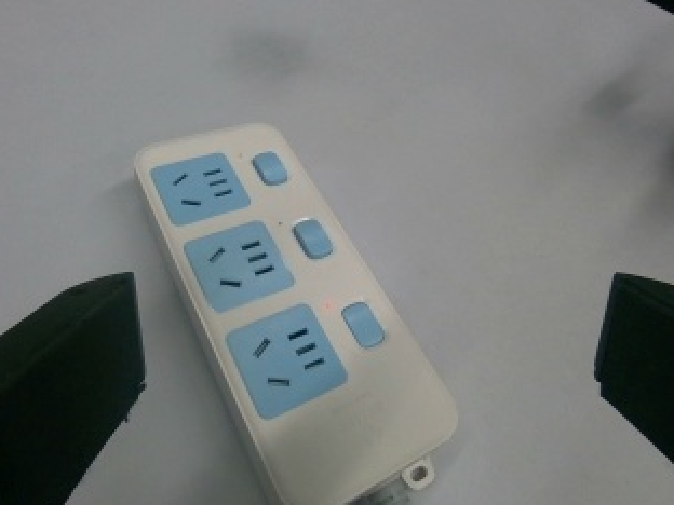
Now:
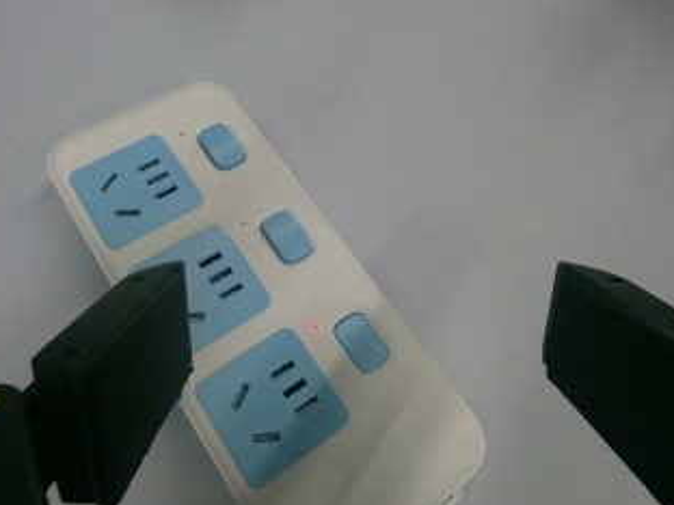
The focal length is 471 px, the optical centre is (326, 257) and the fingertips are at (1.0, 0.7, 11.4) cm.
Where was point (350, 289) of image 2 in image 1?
[359, 284]
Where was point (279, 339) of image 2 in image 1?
[298, 311]
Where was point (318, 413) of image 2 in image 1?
[323, 371]
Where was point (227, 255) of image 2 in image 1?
[265, 244]
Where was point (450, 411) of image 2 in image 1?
[430, 389]
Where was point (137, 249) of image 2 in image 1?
[195, 228]
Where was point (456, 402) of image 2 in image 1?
[436, 383]
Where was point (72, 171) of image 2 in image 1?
[153, 167]
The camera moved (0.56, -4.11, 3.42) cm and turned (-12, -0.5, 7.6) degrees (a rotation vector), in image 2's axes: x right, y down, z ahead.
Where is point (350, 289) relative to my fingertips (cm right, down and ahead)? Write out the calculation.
Match in image 1: (359, 284)
Lens distortion: small
Corrected for the turn = (359, 284) rotated by (12, 0.5, -7.6) degrees = (360, 180)
Shift in y = 180 - 289 = -109 px
Pixels from centre = 180 - 257 = -77 px
Depth = (focal length * move down - pixels from centre * move ahead) / shift = (471 * (-4.11) - (-77) * 3.42) / (-109) = (-1935.81 - (-263.34)) / (-109) = -1672.47 / (-109) = 15.3 cm
Right of the camera = (x - centre x) * depth / focal length = (350 - 326) * 15.3 / 471 = 0.8 cm
Down from the camera = (y - centre y) * depth / focal length = (289 - 257) * 15.3 / 471 = 1.0 cm
From the fingertips = (right, down, depth) - fingertips = (0.8, 1.0, 15.3) - (1.0, 0.7, 11.4) = (-0.2, 0.3, 3.9) cm
Is that point where the fingertips would close? no
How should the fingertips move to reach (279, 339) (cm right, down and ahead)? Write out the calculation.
Match in image 1: (298, 311)
Lens distortion: small
Corrected for the turn = (298, 311) rotated by (12, 0.5, -7.6) degrees = (303, 215)
Shift in y = 215 - 339 = -124 px
Pixels from centre = 215 - 257 = -42 px
Depth = (focal length * move down - pixels from centre * move ahead) / shift = (471 * (-4.11) - (-42) * 3.42) / (-124) = (-1935.81 - (-143.64)) / (-124) = -1792.17 / (-124) = 14.5 cm
Right of the camera = (x - centre x) * depth / focal length = (279 - 326) * 14.5 / 471 = -1.4 cm
Down from the camera = (y - centre y) * depth / focal length = (339 - 257) * 14.5 / 471 = 2.5 cm
From the fingertips = (right, down, depth) - fingertips = (-1.4, 2.5, 14.5) - (1.0, 0.7, 11.4) = (-2.4, 1.8, 3.1) cm
Is that point where the fingertips would close? no
